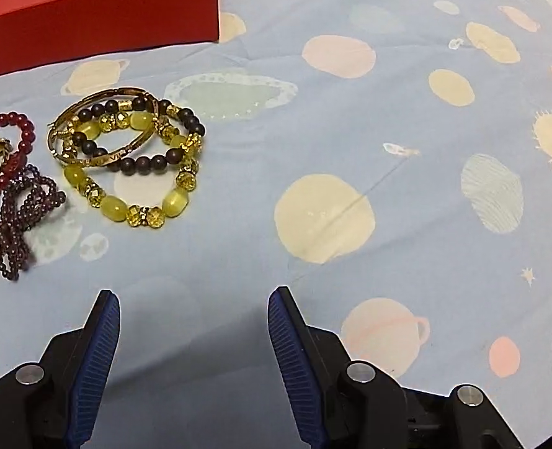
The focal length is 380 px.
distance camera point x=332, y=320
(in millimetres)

152 millimetres.

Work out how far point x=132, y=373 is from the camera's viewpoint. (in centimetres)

13.5 centimetres.

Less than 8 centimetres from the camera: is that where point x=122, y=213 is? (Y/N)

N.

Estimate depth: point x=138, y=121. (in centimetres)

18.6 centimetres.

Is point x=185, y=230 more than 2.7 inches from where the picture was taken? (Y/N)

Y.

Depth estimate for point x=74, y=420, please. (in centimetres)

6.5 centimetres.

